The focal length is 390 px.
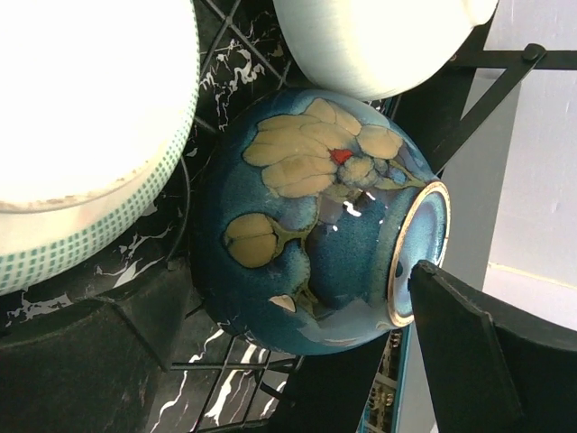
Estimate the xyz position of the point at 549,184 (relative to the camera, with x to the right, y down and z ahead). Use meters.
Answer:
(0.372, -0.046, 0.527)

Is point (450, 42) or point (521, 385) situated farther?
point (450, 42)

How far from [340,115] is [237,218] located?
5.5 centimetres

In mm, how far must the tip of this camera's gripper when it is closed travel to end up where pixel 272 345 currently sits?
32

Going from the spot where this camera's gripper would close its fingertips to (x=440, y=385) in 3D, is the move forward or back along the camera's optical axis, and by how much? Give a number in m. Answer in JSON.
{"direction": "back", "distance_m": 0.040}

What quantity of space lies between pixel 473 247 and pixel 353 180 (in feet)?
1.271

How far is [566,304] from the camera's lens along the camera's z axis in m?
0.613

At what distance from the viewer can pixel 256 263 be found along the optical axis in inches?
5.33

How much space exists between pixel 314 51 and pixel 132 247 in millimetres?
107

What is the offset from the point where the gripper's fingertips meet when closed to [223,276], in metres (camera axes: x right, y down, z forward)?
(-0.027, 0.002, -0.007)

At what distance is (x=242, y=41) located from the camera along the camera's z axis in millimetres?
181

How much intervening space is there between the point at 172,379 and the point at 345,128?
144 mm

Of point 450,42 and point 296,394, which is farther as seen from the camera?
point 296,394

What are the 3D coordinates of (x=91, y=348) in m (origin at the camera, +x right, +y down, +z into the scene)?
(-0.042, 0.028, 0.086)

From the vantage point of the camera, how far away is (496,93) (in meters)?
0.221

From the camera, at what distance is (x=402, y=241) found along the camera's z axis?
13.2 cm

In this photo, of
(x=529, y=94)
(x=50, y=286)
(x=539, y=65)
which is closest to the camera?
(x=50, y=286)

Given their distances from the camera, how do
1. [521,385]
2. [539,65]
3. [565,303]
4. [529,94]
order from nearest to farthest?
[521,385] → [539,65] → [529,94] → [565,303]

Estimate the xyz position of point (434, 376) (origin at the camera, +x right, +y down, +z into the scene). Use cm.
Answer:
(4.5, 4.9, 11.6)

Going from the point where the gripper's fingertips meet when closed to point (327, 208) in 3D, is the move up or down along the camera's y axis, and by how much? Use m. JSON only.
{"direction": "up", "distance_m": 0.022}

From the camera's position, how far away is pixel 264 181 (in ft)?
0.449

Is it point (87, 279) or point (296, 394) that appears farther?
point (296, 394)

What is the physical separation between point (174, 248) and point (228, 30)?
99 mm

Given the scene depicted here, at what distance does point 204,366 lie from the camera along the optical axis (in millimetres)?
208

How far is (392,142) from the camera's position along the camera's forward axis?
0.147m

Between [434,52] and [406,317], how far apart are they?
12.4 cm

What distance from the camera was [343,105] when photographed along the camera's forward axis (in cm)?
15.5
